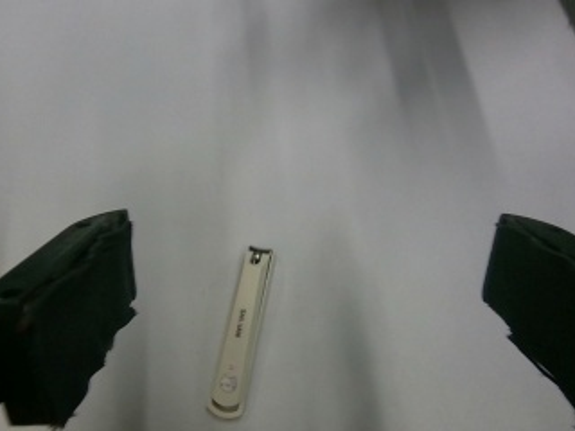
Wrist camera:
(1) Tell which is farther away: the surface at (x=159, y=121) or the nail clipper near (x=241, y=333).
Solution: It's the surface at (x=159, y=121).
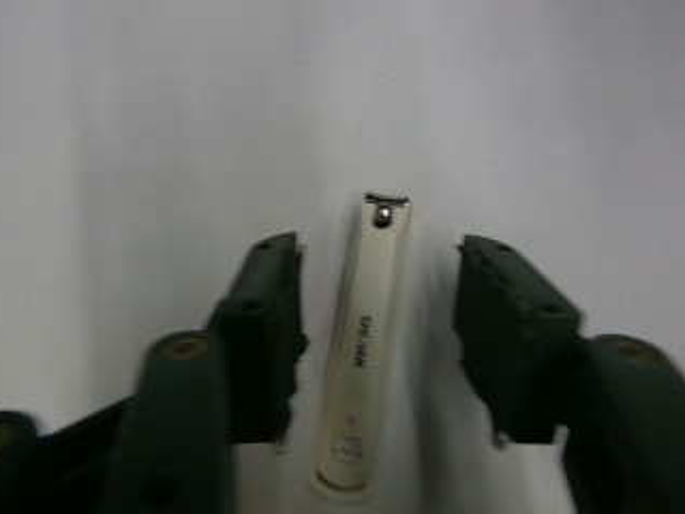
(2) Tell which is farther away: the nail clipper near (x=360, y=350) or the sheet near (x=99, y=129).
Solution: It's the sheet.
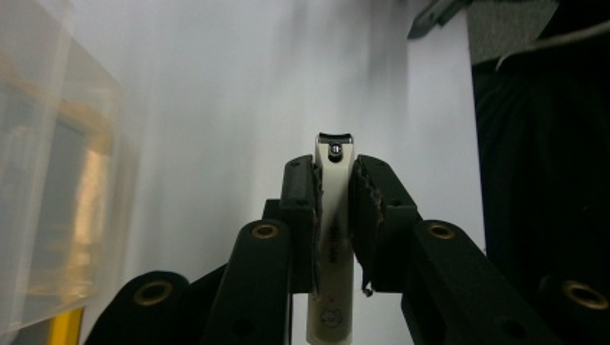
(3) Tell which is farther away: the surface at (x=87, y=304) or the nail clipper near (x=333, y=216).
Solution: It's the surface at (x=87, y=304).
